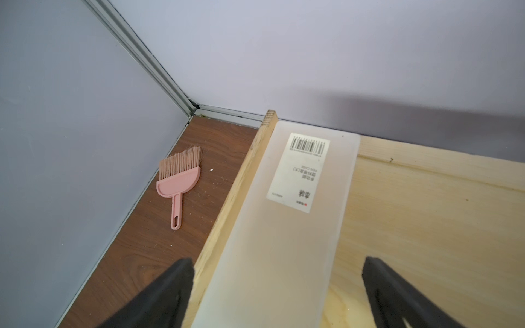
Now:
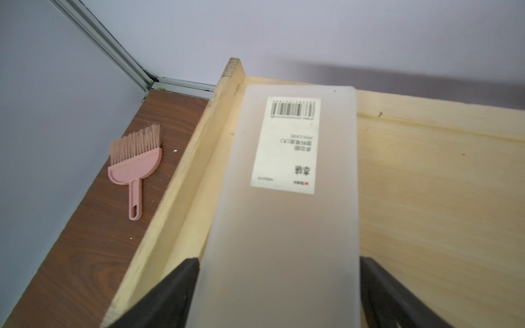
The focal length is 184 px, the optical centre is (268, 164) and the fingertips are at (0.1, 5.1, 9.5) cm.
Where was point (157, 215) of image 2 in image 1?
[216, 224]
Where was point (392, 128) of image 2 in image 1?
[402, 172]
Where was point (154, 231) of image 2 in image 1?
[215, 234]
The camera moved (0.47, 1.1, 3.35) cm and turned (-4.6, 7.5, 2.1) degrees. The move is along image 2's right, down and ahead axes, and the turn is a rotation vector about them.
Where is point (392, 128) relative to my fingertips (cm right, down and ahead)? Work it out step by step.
In image 1: (402, 172)
Lens distortion: small, but non-square pixels can throw off triangulation
Estimated depth ≈ 12.4 cm
Right of the camera = (x − centre x) × depth ÷ focal length = (392 − 268) × 12.4 ÷ 184 = 8.4 cm
Down from the camera = (y − centre y) × depth ÷ focal length = (128 − 164) × 12.4 ÷ 184 = -2.4 cm
From the fingertips = (right, down, depth) − fingertips = (8.4, -2.4, 12.4) − (0.1, 5.1, 9.5) = (8.3, -7.5, 2.9) cm
Between the fingers? no
